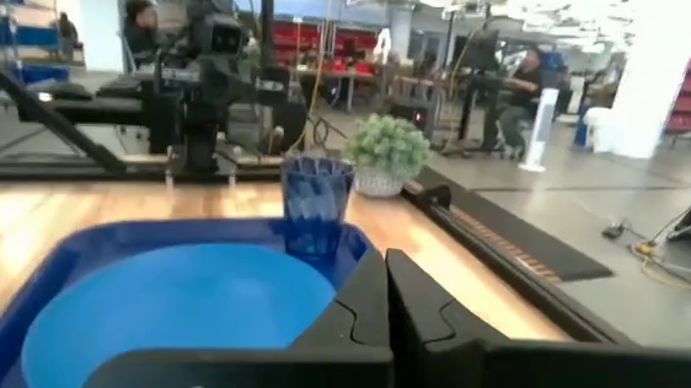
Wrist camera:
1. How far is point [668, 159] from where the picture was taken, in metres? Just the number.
5.120
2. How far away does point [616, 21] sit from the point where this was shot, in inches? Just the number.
176.1
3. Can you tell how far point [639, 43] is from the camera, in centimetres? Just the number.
449.5
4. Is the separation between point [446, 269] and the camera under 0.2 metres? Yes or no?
no
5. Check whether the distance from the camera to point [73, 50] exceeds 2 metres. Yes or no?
yes
